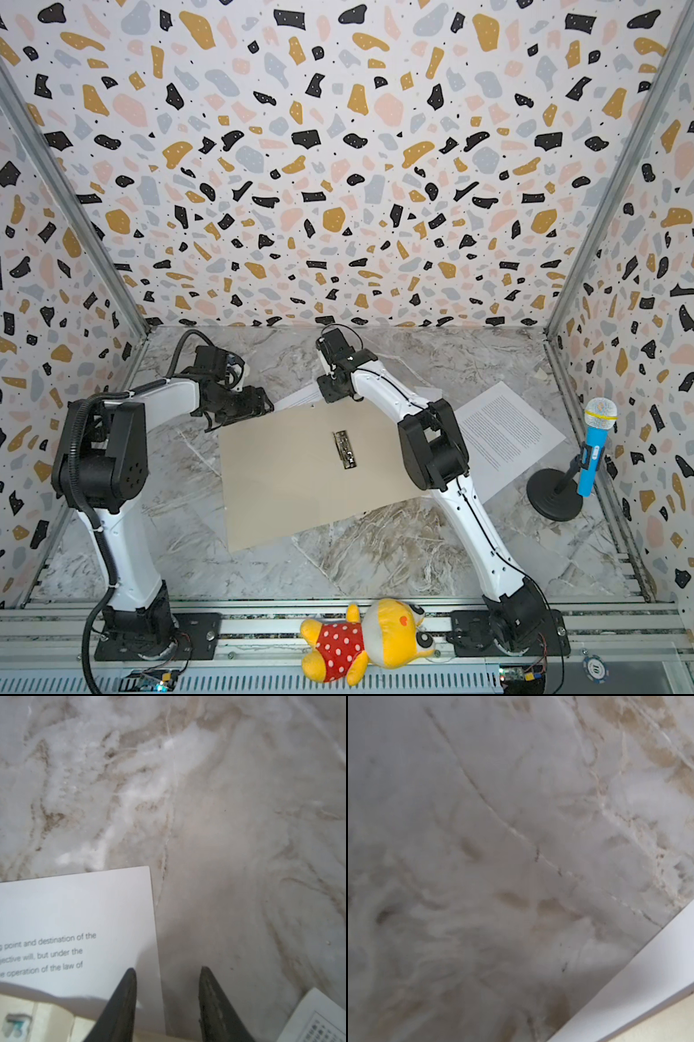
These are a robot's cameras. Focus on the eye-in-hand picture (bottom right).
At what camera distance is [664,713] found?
0.109 meters

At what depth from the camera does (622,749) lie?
106mm

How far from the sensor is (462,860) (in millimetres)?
100

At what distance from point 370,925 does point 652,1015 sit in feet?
0.314

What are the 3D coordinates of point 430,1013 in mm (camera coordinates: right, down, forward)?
(-25, 40, 97)

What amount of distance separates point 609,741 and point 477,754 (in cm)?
4.4

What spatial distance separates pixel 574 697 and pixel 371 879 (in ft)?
0.263

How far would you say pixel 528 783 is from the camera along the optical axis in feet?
0.337

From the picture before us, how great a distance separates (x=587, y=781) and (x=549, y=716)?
0.022 metres

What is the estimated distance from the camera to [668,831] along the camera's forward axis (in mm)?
107

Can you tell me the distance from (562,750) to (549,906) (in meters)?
0.048

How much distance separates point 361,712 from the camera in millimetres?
99

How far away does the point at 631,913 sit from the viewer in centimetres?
10.4

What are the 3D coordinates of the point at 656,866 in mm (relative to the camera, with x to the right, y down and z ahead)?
(51, -1, 106)

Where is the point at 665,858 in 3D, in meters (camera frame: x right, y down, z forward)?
(0.055, -0.004, 0.106)

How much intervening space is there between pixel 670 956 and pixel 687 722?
0.087 metres

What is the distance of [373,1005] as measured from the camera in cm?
9.6

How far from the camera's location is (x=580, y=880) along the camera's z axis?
0.103 metres
